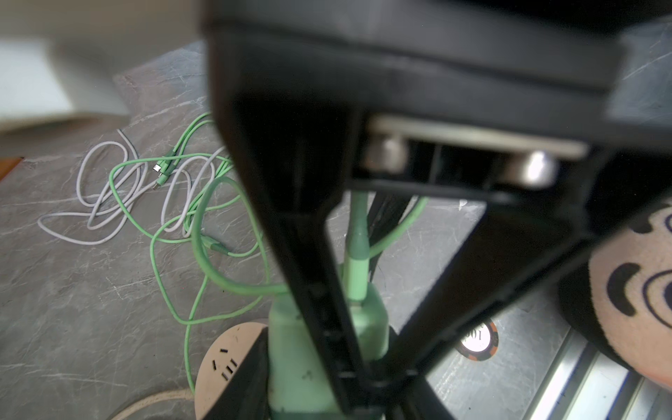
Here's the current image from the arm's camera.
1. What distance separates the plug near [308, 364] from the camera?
Roughly 74 mm.
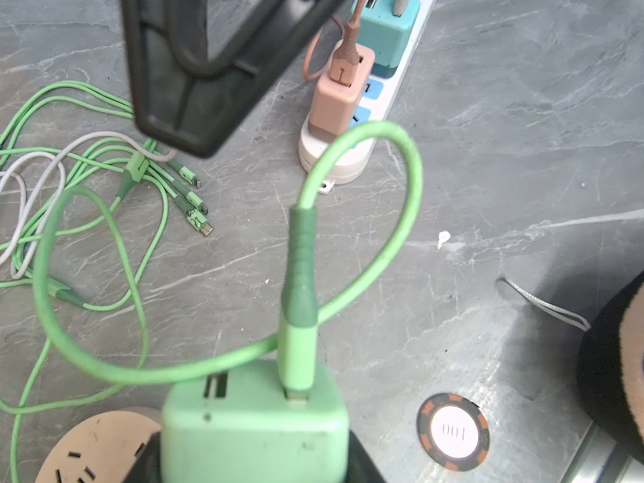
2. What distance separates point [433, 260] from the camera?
Roughly 274 mm.
